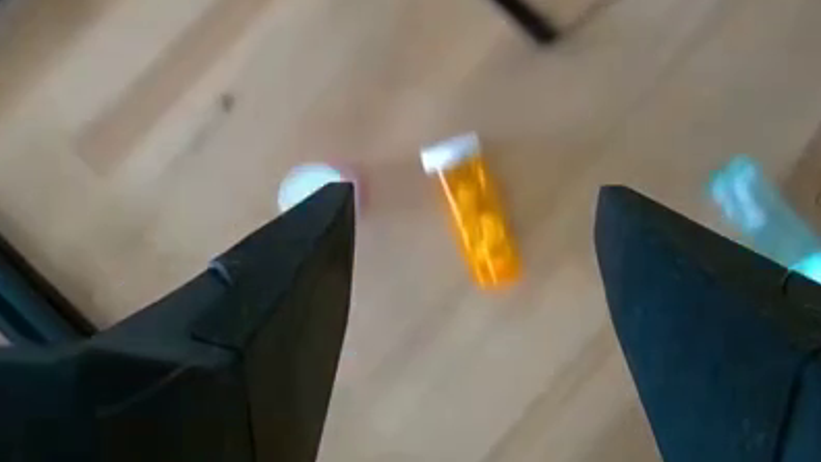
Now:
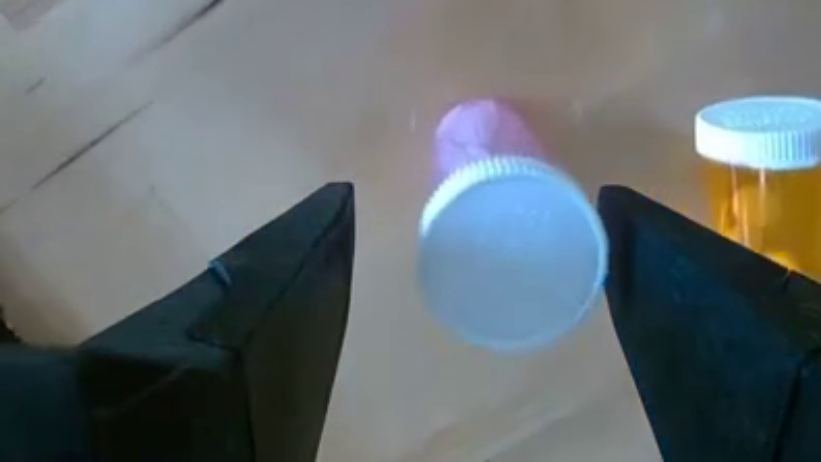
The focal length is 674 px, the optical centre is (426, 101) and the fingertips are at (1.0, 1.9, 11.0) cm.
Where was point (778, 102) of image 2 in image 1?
[461, 139]
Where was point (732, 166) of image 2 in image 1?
[441, 171]
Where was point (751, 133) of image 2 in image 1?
[435, 152]
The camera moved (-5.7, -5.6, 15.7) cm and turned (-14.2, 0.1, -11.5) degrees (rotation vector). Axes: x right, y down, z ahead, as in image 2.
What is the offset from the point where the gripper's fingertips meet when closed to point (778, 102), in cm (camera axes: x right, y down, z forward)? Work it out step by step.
Same point in image 1: (461, 139)
Lens distortion: small
With the camera's turn undone = (461, 139) rotated by (14.2, -0.1, 11.5) degrees = (469, -22)
Disparity in x = 469 − 778 = -309 px
Pixels from centre = 469 − 426 = 43 px
Depth = (focal length × move right − pixels from centre × move ahead) / disparity = (674 × (-5.7) − 43 × 15.7) / (-309) = (-3841.8 − 675.1) / (-309) = -4516.9 / (-309) = 14.6 cm
Right of the camera = (x − centre x) × depth / focal length = (778 − 426) × 14.6 / 674 = 7.6 cm
Down from the camera = (y − centre y) × depth / focal length = (102 − 101) × 14.6 / 674 = 0.0 cm
From the fingertips = (right, down, depth) − fingertips = (7.6, 0.0, 14.6) − (1.0, 1.9, 11.0) = (6.6, -1.9, 3.6) cm
Between the fingers? no
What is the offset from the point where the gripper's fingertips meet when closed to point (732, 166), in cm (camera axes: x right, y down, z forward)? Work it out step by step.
Same point in image 1: (441, 171)
Lens distortion: small
With the camera's turn undone = (441, 171) rotated by (14.2, -0.1, 11.5) degrees = (442, 6)
Disparity in x = 442 − 732 = -290 px
Pixels from centre = 442 − 426 = 16 px
Depth = (focal length × move right − pixels from centre × move ahead) / disparity = (674 × (-5.7) − 16 × 15.7) / (-290) = (-3841.8 − 251.2) / (-290) = -4093 / (-290) = 14.1 cm
Right of the camera = (x − centre x) × depth / focal length = (732 − 426) × 14.1 / 674 = 6.4 cm
Down from the camera = (y − centre y) × depth / focal length = (166 − 101) × 14.1 / 674 = 1.4 cm
From the fingertips = (right, down, depth) − fingertips = (6.4, 1.4, 14.1) − (1.0, 1.9, 11.0) = (5.4, -0.5, 3.1) cm
Between the fingers? no
